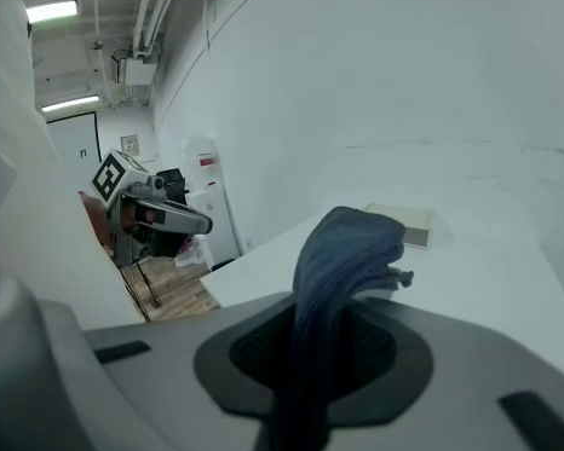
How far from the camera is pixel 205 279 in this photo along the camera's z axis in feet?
1.732

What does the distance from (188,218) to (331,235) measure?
209 mm

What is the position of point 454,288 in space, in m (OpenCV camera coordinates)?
(0.370, 0.157, 0.291)

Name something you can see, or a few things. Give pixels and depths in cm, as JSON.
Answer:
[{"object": "cloth", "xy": [339, 265], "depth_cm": 9.0}]

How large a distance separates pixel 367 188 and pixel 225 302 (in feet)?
2.053

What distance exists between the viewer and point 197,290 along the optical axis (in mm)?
1597

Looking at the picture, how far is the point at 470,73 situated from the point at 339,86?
0.483 m

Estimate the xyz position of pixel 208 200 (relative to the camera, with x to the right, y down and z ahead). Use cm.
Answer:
(-61.4, -20.0, 150.4)

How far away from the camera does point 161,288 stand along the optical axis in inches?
65.87

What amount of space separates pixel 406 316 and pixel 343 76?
81.3 cm

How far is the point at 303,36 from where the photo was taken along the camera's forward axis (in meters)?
0.582

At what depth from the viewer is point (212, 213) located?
1545 millimetres

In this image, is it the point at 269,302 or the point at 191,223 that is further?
the point at 191,223

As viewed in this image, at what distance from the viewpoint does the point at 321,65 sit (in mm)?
590

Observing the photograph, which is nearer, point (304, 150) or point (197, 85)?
point (304, 150)

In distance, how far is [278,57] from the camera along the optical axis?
718 mm

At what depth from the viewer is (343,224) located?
0.109 m

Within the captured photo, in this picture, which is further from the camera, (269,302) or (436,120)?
(436,120)
